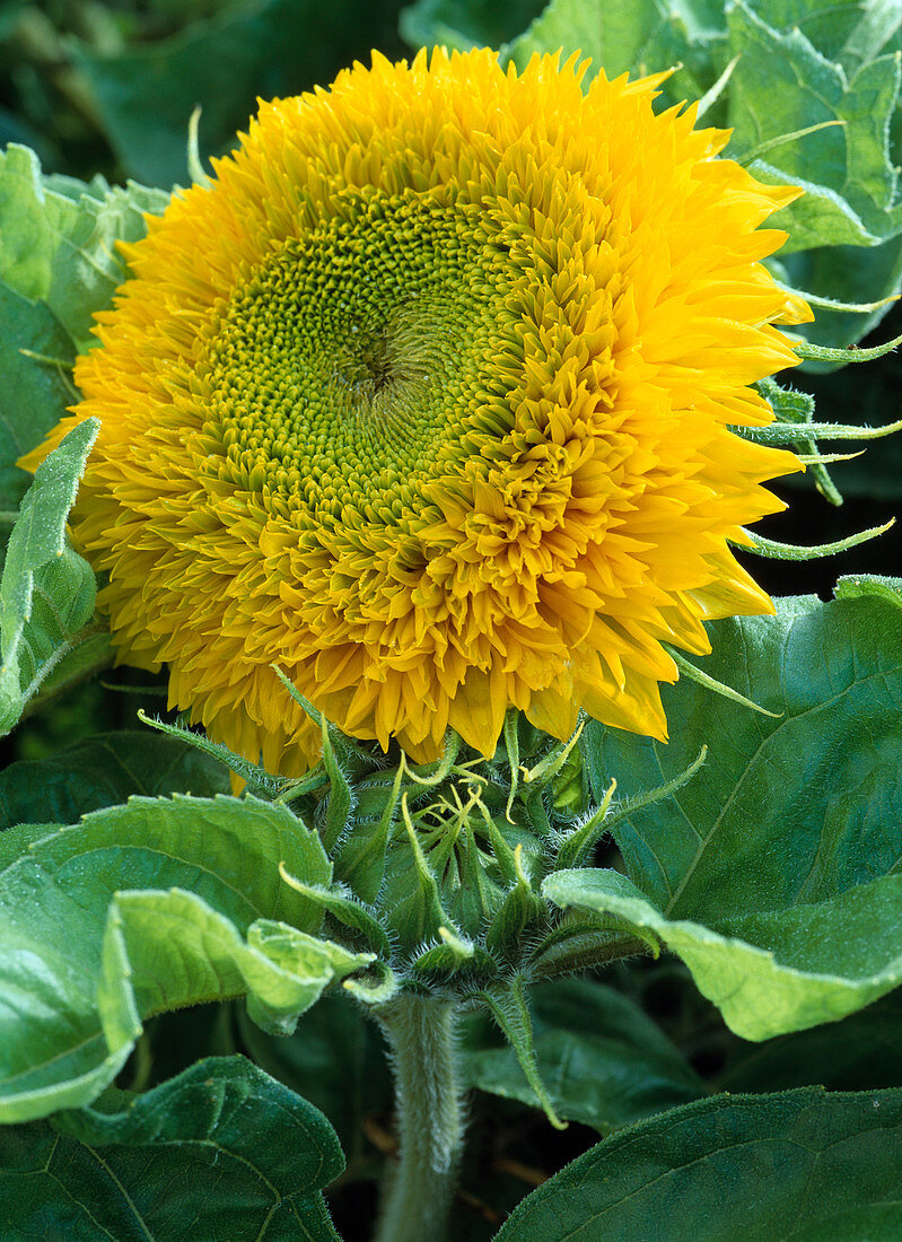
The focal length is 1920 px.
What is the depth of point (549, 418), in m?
0.354
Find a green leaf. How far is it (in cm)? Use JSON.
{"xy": [584, 1058], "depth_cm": 44.0}
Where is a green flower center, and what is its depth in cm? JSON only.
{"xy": [359, 350], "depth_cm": 39.7}
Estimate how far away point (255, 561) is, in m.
0.368
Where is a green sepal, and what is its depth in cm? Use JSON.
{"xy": [518, 1034], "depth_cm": 33.8}
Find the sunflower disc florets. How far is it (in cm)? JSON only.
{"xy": [436, 411], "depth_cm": 37.2}
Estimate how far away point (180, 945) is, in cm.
31.6
